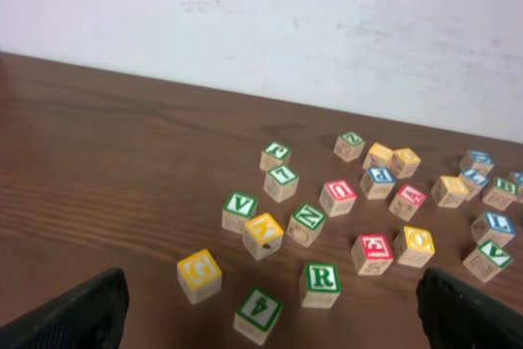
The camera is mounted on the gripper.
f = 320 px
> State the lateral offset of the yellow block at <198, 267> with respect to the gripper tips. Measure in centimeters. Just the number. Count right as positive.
-6.4
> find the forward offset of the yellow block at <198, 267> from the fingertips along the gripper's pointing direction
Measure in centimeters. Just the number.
14.3
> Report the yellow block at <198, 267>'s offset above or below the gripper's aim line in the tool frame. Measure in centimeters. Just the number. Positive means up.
-12.3
